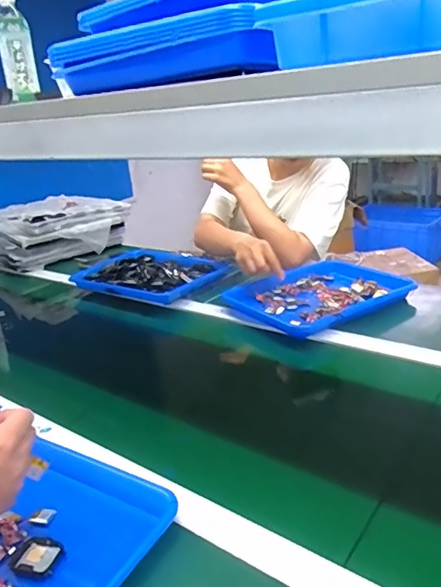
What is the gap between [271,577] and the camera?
1.523ft

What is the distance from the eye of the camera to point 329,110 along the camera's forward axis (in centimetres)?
31.8

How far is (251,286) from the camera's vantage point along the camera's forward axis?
105.5 centimetres

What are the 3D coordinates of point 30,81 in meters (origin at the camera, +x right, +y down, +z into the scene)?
(-0.369, -0.410, 0.962)

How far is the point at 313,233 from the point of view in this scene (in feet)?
3.87

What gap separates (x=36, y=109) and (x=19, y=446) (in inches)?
12.68

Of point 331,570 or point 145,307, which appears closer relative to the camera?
point 331,570

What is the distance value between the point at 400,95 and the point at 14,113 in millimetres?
392

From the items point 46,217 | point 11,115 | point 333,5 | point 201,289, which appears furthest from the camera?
point 46,217

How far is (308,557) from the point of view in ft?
1.57

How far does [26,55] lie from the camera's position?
0.96m

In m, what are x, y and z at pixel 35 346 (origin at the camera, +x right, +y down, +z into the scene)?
(-0.600, 0.173, 1.618)

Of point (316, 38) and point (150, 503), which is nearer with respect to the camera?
point (316, 38)

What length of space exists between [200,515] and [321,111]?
1.340 ft

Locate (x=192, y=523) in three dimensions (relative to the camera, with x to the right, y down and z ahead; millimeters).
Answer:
(-29, 232, 508)

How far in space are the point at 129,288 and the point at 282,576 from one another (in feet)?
2.34

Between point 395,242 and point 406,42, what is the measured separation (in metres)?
2.53

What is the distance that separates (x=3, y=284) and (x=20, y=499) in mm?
1098

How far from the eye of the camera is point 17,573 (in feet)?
1.53

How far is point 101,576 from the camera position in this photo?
1.444ft

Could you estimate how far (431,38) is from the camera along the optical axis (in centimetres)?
31.0

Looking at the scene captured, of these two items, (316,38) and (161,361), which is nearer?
(316,38)

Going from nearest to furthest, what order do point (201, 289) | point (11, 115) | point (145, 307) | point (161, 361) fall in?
1. point (11, 115)
2. point (201, 289)
3. point (145, 307)
4. point (161, 361)
